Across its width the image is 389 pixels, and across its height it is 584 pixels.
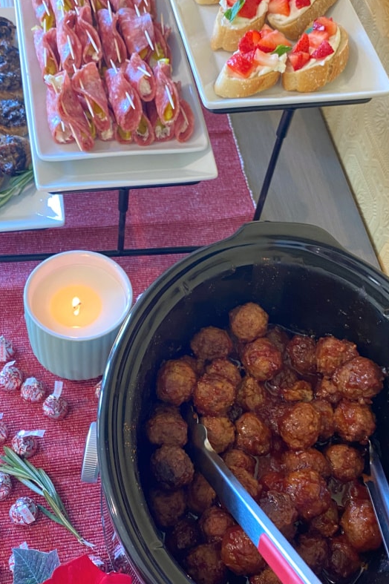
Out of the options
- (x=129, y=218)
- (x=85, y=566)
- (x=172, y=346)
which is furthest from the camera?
(x=129, y=218)

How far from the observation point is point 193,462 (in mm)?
711

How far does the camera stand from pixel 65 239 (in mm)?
1081

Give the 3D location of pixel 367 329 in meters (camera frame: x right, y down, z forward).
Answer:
(0.19, 0.04, 0.73)

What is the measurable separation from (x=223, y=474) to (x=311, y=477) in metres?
0.10

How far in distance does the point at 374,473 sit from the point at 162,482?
23 centimetres

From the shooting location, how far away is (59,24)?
94 cm

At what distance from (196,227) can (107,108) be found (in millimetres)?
304

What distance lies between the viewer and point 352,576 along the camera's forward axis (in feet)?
2.23

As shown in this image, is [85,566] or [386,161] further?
[386,161]

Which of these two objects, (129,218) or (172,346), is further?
(129,218)

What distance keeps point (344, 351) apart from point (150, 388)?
0.74 ft

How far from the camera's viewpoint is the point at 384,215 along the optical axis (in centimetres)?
104

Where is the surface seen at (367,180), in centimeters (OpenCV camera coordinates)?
(28, -18, 109)

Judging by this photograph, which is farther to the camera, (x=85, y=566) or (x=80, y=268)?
(x=80, y=268)

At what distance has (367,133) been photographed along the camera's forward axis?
1073 millimetres

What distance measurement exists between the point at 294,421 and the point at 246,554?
157 mm

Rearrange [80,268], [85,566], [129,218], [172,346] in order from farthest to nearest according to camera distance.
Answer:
[129,218], [80,268], [172,346], [85,566]

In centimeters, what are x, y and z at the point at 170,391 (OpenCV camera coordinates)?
(-3, 11, 71)

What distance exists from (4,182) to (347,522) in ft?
2.23

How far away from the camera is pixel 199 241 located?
1.12 m

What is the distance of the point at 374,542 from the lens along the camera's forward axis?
66 centimetres

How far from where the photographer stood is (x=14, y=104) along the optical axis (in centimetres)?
103
